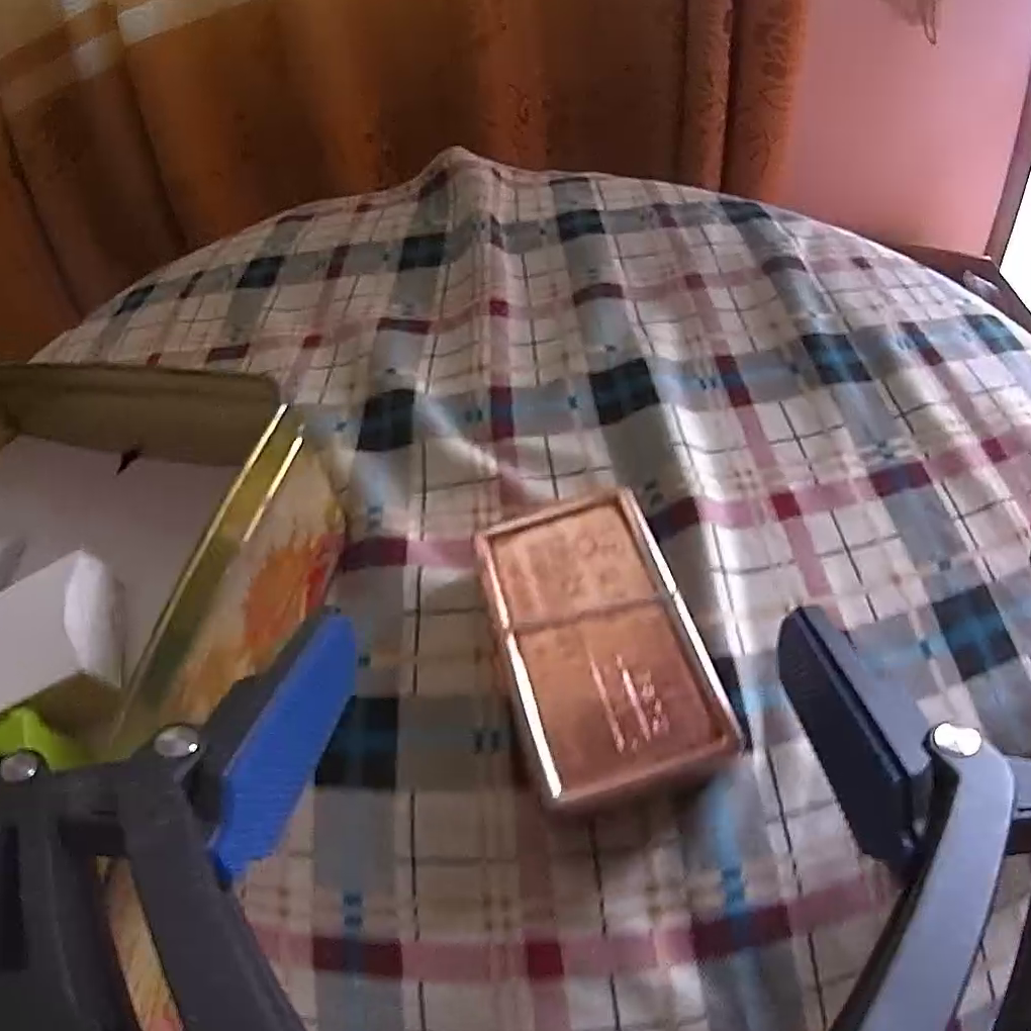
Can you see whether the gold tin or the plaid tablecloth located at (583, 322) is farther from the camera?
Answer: the plaid tablecloth
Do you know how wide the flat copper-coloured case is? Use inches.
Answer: 1.7 inches
